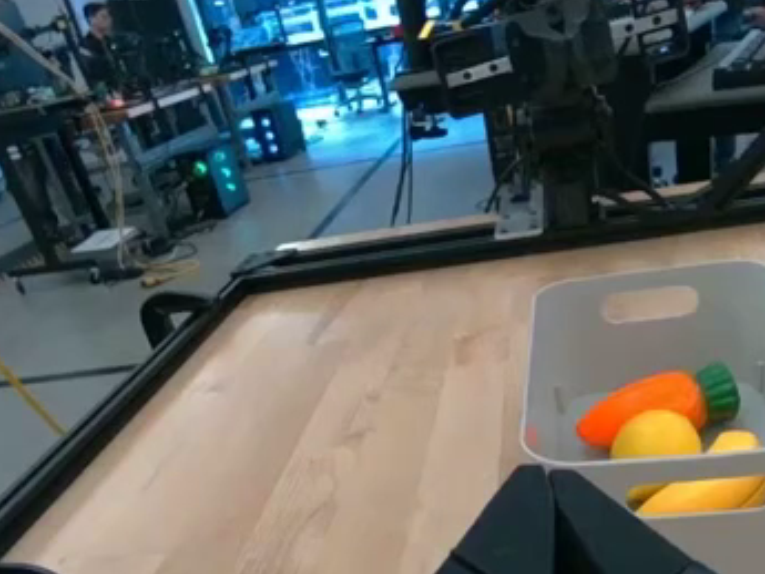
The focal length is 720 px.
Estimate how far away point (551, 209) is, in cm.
73.3
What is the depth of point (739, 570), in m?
0.295
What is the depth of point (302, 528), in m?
0.402
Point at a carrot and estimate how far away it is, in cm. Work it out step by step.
Location: (637, 402)
Endpoints: (581, 419), (736, 390)
Apparent size = √((736 − 581)² + (419 − 390)²) = 158 px
True size ≈ 8.6 cm
Depth = focal length × true size / apparent size = 720 × 8.6 / 158 = 39.2 cm
